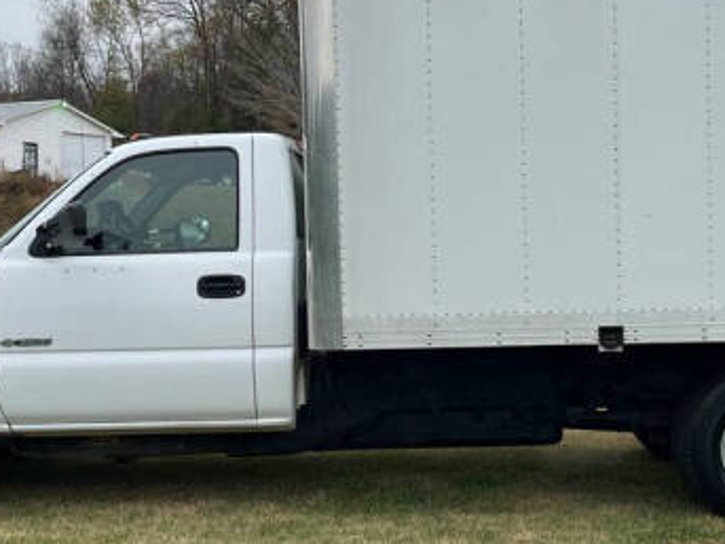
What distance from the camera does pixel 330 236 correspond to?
639 centimetres

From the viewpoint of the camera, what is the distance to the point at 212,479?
802 centimetres

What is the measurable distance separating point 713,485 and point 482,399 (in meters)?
1.29

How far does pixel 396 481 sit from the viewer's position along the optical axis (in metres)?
7.84

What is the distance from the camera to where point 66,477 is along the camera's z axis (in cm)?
815

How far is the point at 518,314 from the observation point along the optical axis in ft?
20.8

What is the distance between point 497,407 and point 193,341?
166 centimetres

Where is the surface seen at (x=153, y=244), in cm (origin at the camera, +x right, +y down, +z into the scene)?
(-109, -14, 684)

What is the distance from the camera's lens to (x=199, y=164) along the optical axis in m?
6.94

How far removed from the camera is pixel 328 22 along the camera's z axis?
6.34 metres

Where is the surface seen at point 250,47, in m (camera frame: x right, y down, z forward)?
(-4.23, -8.53, 49.67)

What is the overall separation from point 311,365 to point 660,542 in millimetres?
2061

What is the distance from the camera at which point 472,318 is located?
250 inches

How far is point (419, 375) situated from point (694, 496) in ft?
5.25

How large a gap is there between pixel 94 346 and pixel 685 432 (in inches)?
122

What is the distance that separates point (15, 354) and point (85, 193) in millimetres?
906

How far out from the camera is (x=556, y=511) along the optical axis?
275 inches

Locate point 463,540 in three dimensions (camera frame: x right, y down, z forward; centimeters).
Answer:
(50, 131, 629)
